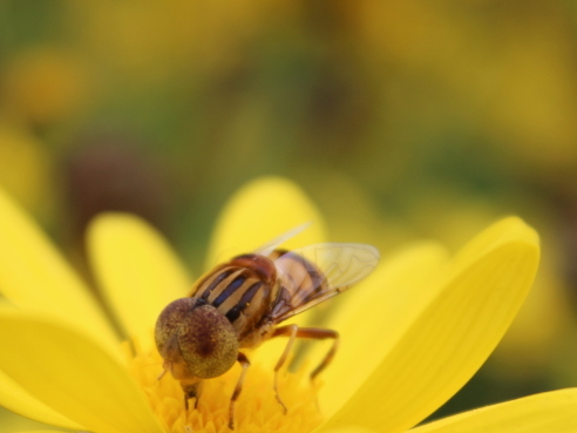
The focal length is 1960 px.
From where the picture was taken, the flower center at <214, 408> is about 11.6 cm away.
